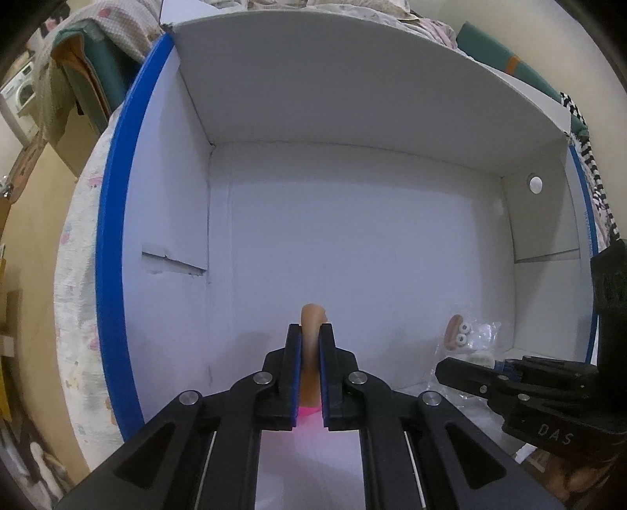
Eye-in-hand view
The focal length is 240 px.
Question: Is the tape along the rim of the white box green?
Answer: No, it's blue

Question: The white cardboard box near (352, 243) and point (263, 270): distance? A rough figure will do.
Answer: 3 inches

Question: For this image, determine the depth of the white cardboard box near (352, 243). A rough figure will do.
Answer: 7 inches

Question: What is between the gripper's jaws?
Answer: A small tan object with a rounded top

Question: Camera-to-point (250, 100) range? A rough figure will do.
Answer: 5 inches

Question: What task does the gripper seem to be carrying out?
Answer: Moving a small item into or out of a white box

